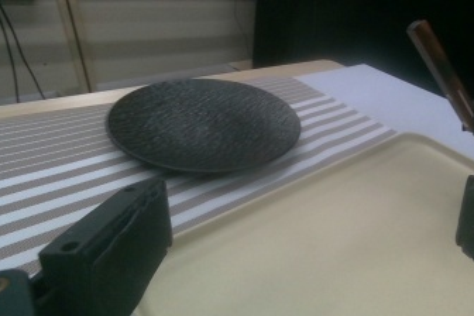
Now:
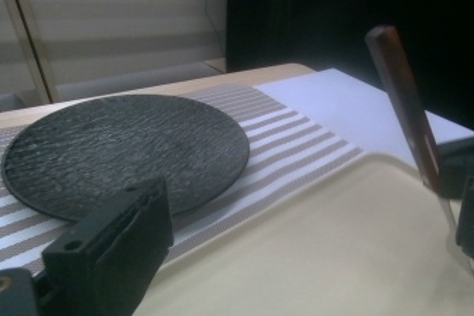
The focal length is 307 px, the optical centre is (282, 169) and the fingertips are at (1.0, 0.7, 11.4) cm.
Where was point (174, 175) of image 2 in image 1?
[237, 143]
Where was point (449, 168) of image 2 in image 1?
out of view
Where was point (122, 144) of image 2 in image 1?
[190, 118]
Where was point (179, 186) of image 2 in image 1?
[244, 151]
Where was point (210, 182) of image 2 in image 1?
[270, 148]
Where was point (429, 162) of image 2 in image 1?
[465, 110]
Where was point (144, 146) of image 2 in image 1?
[209, 120]
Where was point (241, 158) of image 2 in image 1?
[293, 132]
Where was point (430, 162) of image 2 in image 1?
[466, 110]
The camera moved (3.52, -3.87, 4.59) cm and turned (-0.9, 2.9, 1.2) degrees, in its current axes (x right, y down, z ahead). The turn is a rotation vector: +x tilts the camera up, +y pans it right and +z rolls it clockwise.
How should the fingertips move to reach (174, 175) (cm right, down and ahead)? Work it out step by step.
Match in image 1: (237, 143)
Lens distortion: small
With the camera's turn undone = (237, 143) rotated by (0.9, -2.9, -1.2) degrees = (220, 139)
Parallax in x = 220 - 174 = 46 px
Pixels from centre = 220 - 282 = -62 px
Depth = (focal length * move right - pixels from centre * move ahead) / parallax = (307 * 3.52 - (-62) * 4.59) / 46 = (1080.64 - (-284.58)) / 46 = 1365.22 / 46 = 29.7 cm
Right of the camera = (x - centre x) * depth / focal length = (174 - 282) * 29.7 / 307 = -10.4 cm
Down from the camera = (y - centre y) * depth / focal length = (175 - 169) * 29.7 / 307 = 0.6 cm
From the fingertips = (right, down, depth) - fingertips = (-10.4, 0.6, 29.7) - (1.0, 0.7, 11.4) = (-11.4, -0.1, 18.3) cm
Between the fingers? no
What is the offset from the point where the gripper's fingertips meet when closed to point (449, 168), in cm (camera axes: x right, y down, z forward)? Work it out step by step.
Match in image 1: out of view, so can't triangulate
Depth by eye ~ 16.1 cm
Right of the camera = (x - centre x) * depth / focal length = (449 - 282) * 16.1 / 307 = 8.8 cm
Down from the camera = (y - centre y) * depth / focal length = (168 - 169) * 16.1 / 307 = -0.1 cm
From the fingertips = (right, down, depth) - fingertips = (8.8, -0.1, 16.1) - (1.0, 0.7, 11.4) = (7.8, -0.8, 4.7) cm
Between the fingers? no
